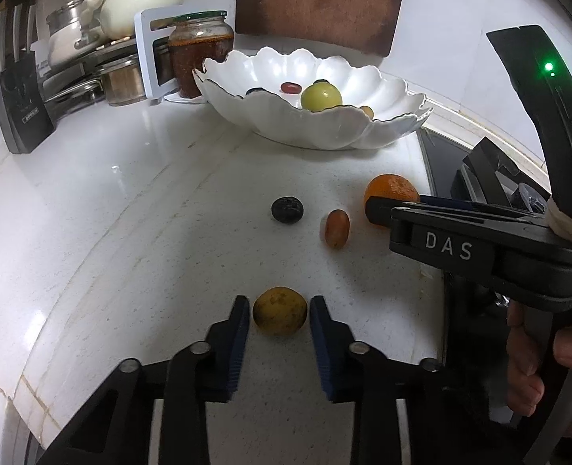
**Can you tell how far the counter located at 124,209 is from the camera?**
Roughly 174 millimeters.

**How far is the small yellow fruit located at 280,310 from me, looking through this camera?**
Roughly 112 millimeters.

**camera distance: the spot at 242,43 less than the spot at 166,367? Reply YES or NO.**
NO.

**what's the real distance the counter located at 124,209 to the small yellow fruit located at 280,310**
Roughly 160 millimeters.

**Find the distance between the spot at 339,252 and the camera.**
Roughly 165 millimeters.

